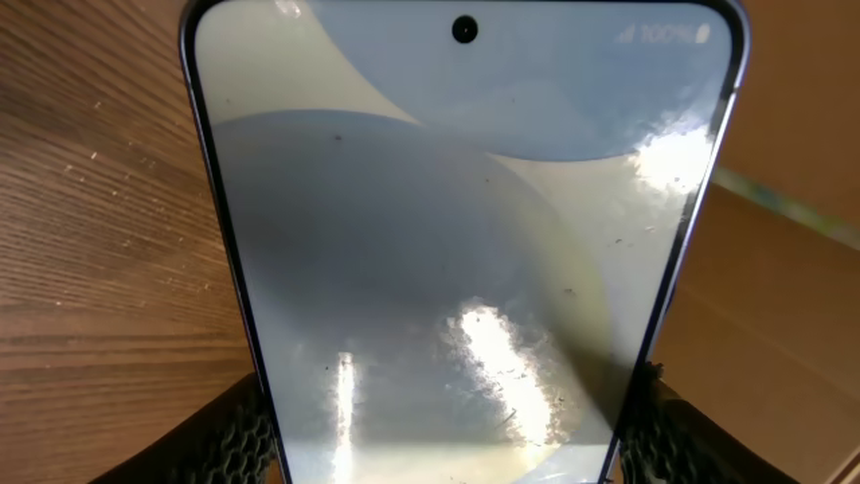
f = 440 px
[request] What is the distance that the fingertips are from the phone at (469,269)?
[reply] 3.8 cm.
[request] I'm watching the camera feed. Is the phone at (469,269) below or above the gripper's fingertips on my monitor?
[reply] Above.
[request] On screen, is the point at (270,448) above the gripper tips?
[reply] No.
